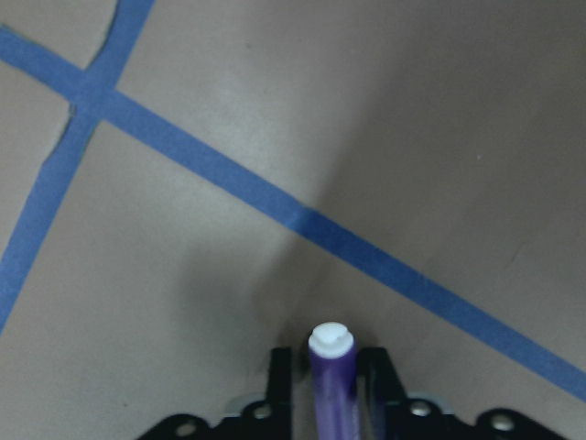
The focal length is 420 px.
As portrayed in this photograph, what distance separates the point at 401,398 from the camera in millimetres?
121

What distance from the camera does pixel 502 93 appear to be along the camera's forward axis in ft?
0.415

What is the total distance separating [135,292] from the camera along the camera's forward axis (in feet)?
0.483

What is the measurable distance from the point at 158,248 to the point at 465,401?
0.126 meters

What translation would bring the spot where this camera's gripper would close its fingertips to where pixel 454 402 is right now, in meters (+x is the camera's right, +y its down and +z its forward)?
(0.048, 0.011, 0.000)

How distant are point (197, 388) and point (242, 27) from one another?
126 mm

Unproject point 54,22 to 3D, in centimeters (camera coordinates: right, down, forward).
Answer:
(-6.9, -5.7, 12.1)

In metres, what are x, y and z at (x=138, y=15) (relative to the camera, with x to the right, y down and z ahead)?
(-0.044, -0.059, 0.120)

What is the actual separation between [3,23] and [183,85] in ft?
0.175

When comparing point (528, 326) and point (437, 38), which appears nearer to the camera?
point (437, 38)

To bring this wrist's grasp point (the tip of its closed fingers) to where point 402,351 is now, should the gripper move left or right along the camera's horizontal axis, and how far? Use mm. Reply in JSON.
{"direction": "right", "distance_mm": 26}

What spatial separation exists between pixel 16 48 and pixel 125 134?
0.038m

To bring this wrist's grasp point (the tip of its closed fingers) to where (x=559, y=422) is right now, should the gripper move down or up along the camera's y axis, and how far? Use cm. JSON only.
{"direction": "down", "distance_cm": 2.0}

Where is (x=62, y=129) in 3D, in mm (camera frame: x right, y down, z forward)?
(-71, -28, 130)

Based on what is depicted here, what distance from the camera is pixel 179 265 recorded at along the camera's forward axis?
14.4cm

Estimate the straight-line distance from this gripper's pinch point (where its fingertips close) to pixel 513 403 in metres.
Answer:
0.071

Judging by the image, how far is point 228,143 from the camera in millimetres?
131

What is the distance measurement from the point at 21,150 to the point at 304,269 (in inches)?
3.83

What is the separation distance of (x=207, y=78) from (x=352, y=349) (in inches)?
3.85

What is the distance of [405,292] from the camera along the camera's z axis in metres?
0.147

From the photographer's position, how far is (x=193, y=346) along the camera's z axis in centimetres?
15.4

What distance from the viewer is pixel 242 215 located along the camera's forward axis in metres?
0.139

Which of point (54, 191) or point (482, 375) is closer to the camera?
point (54, 191)

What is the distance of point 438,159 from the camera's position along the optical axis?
133mm

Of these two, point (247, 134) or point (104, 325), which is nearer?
point (247, 134)
